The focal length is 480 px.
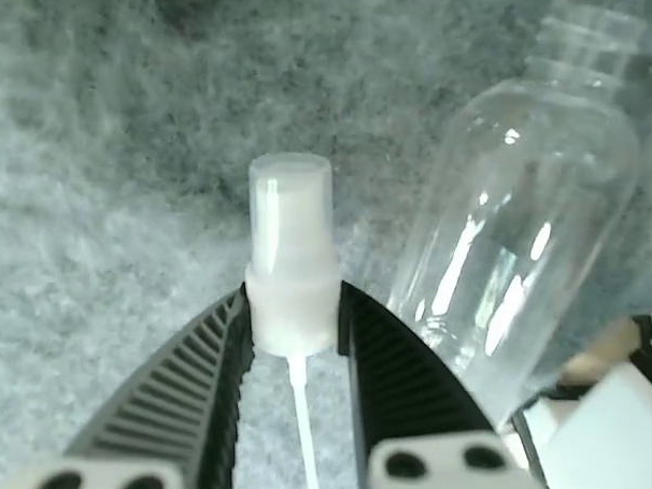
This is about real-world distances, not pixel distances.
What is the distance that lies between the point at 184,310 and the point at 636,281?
14.6 centimetres

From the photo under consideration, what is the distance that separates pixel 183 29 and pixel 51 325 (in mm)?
102

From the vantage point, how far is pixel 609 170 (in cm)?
14.4

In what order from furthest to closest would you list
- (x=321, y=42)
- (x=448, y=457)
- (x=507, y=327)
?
(x=507, y=327)
(x=321, y=42)
(x=448, y=457)

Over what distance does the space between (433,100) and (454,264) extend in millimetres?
54

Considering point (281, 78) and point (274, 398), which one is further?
point (274, 398)

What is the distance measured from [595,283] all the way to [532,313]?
0.022 meters

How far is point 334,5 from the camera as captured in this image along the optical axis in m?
0.116

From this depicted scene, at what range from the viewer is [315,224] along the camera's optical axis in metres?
0.118

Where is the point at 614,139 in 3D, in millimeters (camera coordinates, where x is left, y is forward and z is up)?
(-82, 140, 30)

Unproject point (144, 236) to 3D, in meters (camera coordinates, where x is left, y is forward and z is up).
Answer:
(0.053, 0.142, 0.002)

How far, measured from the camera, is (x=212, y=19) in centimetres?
11.5

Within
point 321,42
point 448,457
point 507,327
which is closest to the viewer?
point 448,457

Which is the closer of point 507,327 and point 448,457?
point 448,457

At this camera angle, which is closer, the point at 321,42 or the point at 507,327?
the point at 321,42

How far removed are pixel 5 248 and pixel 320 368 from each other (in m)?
0.104

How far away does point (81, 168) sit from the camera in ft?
0.432

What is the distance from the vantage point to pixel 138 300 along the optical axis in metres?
0.150

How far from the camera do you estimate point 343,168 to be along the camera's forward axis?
0.134 meters

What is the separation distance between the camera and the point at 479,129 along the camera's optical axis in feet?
0.447

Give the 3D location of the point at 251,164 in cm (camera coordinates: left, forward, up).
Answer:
(1.9, 12.0, 2.0)

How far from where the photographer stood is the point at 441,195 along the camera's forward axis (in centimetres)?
14.4

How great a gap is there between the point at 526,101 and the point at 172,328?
12.5 cm
